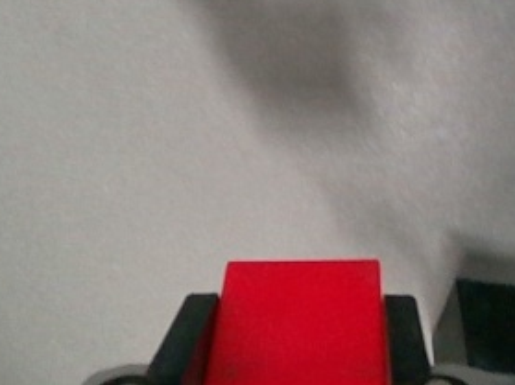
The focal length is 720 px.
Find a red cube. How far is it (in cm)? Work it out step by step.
Position in the image: (294, 373)
Endpoints: (203, 376), (390, 376)
Size in pixels = 390 - 203 = 187 px
Real size ≈ 3.4 cm
Depth = focal length · real size / size in pixels = 720 · 3.4 / 187 = 13.1 cm
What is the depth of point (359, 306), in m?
0.142
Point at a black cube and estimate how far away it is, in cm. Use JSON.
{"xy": [510, 326], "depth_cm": 22.1}
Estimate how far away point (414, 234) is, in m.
0.224
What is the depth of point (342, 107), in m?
0.196
